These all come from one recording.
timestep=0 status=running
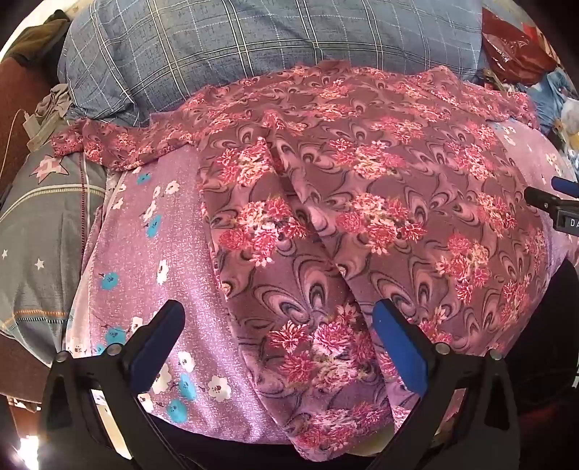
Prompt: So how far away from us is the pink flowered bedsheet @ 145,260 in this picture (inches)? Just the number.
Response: 7.6

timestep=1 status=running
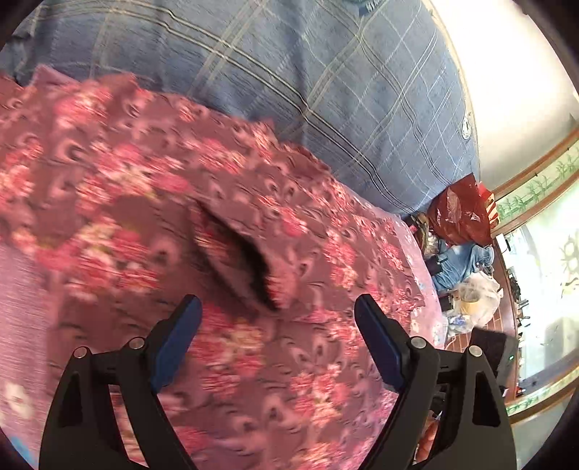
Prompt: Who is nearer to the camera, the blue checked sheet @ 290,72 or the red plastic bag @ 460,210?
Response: blue checked sheet

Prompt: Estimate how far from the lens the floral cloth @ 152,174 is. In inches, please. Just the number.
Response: 5.1

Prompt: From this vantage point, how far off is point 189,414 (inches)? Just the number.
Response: 3.2

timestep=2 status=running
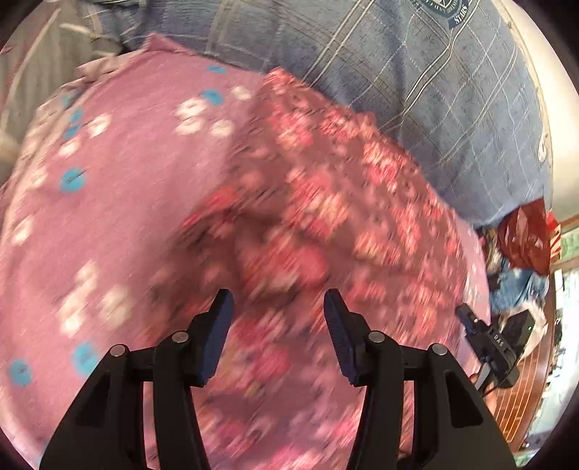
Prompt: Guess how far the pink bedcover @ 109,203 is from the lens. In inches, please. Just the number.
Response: 4.7

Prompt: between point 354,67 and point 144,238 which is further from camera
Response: point 354,67

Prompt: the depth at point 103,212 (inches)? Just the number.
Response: 4.5

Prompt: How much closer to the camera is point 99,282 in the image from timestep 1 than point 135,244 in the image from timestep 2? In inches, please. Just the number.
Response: 1.5

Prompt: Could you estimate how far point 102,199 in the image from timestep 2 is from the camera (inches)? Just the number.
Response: 4.6

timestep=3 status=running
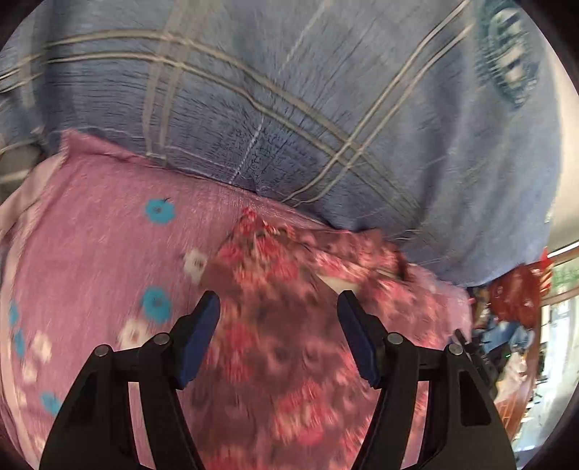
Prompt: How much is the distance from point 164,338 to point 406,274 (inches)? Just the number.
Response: 11.0

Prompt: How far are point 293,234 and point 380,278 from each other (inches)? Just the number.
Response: 4.4

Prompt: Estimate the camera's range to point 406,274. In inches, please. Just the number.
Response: 10.2

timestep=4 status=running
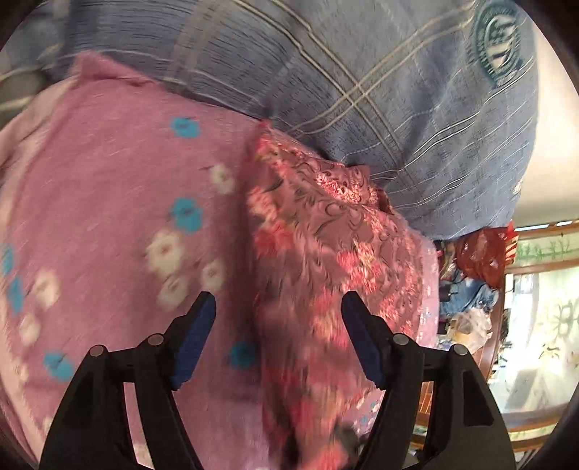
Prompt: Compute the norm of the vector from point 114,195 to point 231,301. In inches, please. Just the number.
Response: 3.8

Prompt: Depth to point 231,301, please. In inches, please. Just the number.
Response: 5.3

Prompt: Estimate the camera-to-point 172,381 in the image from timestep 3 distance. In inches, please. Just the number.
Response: 2.2

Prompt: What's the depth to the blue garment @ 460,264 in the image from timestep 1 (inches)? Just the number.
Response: 23.6

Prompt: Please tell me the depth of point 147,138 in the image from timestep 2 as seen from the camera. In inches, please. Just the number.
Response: 5.6

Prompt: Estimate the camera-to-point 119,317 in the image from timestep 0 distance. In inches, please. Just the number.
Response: 6.7

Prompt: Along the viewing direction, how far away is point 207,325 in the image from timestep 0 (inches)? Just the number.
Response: 6.2

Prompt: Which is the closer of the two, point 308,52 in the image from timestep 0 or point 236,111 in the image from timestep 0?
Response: point 236,111 in the image from timestep 0

